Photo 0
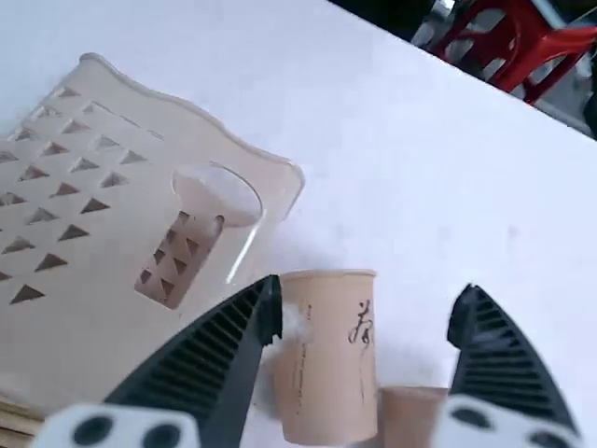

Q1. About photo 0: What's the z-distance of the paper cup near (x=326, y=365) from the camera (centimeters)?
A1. 21.5 centimeters

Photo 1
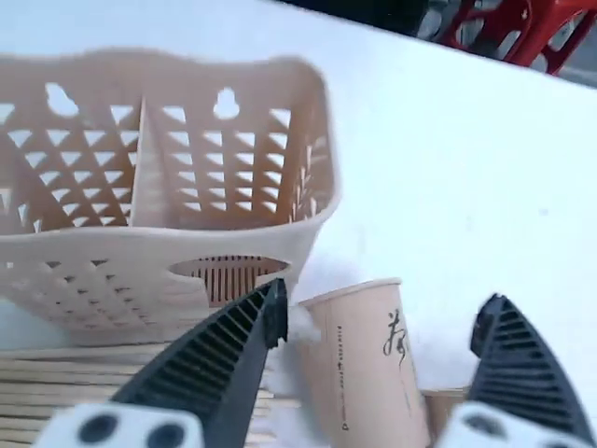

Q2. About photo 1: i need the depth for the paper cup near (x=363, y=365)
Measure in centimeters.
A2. 21.4 centimeters

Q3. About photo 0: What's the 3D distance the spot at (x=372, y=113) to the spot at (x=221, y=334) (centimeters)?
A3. 29.3 centimeters

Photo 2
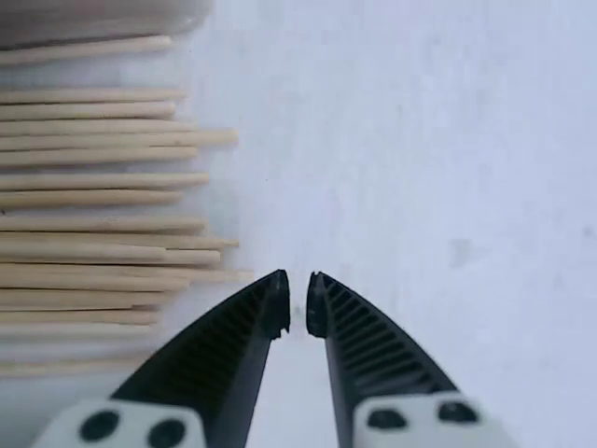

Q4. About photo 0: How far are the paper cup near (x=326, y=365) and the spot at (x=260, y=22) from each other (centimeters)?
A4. 28.8 centimeters

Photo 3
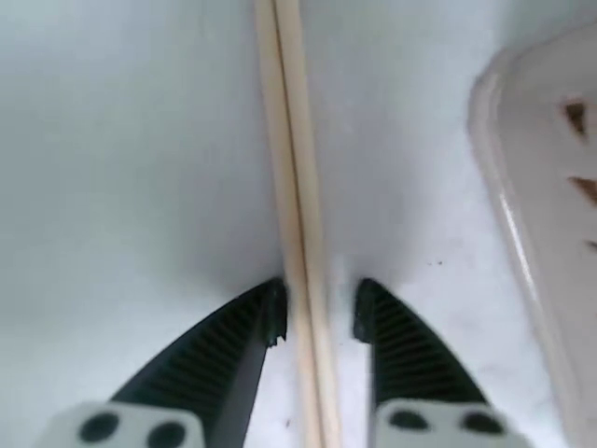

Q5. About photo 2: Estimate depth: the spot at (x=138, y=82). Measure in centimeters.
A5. 16.7 centimeters

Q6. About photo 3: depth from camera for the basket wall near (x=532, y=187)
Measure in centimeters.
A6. 12.5 centimeters

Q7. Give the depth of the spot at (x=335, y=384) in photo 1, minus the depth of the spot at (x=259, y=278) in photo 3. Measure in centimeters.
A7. 8.2 centimeters

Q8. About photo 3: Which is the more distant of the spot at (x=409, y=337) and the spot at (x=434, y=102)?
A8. The spot at (x=434, y=102)

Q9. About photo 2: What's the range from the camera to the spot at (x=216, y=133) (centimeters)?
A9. 17.3 centimeters

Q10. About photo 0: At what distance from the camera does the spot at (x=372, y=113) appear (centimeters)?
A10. 35.9 centimeters

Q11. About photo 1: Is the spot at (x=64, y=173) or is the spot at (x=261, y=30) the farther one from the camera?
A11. The spot at (x=261, y=30)

